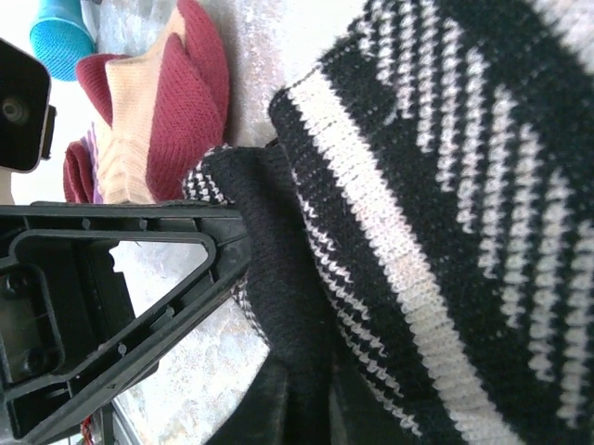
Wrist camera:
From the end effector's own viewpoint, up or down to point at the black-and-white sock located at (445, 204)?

Up

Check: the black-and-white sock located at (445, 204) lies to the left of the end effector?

No

